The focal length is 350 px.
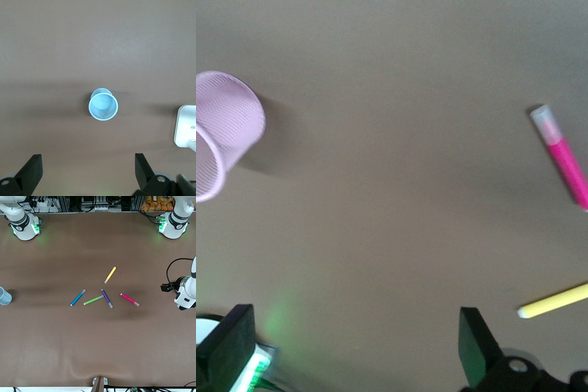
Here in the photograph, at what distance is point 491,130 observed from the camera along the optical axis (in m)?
0.34

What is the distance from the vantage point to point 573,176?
0.35 meters

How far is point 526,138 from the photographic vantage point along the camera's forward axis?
0.34m

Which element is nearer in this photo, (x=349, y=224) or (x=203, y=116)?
(x=203, y=116)

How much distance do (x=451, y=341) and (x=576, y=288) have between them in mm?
202

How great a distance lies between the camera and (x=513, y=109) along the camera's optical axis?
0.32 meters

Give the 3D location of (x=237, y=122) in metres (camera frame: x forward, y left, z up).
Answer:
(0.307, 0.139, 0.066)

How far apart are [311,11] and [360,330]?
17.69 inches

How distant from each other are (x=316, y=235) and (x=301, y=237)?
0.02 metres

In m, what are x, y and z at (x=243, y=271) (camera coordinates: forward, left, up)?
(0.490, 0.214, -0.108)

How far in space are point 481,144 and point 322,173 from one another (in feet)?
0.56

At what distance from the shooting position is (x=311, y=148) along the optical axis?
36.3 centimetres

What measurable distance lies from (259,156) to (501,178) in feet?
0.85

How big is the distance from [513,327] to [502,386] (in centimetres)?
45.6

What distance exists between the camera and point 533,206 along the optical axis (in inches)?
15.09

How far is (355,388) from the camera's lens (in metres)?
0.66

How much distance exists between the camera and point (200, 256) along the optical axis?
480mm

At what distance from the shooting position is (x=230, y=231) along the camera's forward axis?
446mm

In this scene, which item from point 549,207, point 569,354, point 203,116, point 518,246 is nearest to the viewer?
point 203,116

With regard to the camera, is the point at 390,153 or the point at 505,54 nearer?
the point at 505,54

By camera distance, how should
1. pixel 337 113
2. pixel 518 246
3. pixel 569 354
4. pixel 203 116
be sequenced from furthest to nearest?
pixel 569 354 > pixel 518 246 > pixel 337 113 > pixel 203 116

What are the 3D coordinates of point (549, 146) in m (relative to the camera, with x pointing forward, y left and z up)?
(0.335, -0.149, 0.047)

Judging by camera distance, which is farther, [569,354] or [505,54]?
[569,354]
